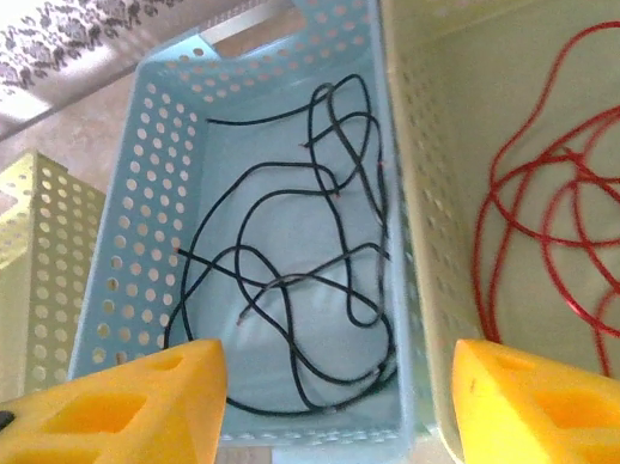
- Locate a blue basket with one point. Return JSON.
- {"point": [133, 252]}
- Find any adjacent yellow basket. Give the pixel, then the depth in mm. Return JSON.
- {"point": [432, 133], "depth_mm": 281}
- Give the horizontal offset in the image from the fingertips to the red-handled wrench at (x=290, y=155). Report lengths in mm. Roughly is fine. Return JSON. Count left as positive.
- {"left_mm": null}
